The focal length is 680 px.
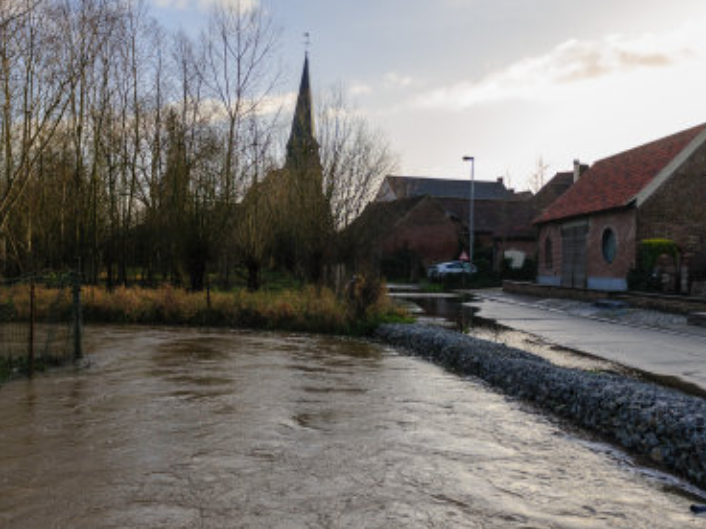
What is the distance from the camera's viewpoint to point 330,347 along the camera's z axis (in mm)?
14722

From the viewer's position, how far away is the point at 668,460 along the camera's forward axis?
6.51 metres

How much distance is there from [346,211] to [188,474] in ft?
72.1

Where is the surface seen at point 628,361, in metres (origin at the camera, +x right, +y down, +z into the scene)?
(4.71, 1.67, 12.07)

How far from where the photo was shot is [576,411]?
8.26m

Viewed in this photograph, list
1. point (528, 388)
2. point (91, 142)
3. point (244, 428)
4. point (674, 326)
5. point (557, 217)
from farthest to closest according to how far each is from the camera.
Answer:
point (557, 217) > point (91, 142) > point (674, 326) > point (528, 388) > point (244, 428)

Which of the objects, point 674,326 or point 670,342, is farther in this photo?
point 674,326

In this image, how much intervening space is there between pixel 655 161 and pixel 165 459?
96.5 ft

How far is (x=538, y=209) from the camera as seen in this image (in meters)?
57.7

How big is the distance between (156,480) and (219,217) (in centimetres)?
1889

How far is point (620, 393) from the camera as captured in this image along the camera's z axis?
317 inches

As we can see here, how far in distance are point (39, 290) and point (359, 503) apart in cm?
1607

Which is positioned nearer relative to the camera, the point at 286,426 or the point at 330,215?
the point at 286,426

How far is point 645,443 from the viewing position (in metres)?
6.87

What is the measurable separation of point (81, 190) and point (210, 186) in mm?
4495

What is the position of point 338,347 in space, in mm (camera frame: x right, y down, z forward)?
(-328, 1810, 14764)

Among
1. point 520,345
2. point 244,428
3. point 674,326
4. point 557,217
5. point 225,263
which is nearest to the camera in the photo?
point 244,428

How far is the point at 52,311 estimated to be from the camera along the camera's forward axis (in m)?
16.6

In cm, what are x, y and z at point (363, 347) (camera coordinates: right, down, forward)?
(21, 182, 1490)

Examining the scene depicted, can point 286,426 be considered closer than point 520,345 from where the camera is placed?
Yes

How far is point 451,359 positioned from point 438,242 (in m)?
41.9

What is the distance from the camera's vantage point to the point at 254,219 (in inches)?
1041

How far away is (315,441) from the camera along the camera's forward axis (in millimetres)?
7041
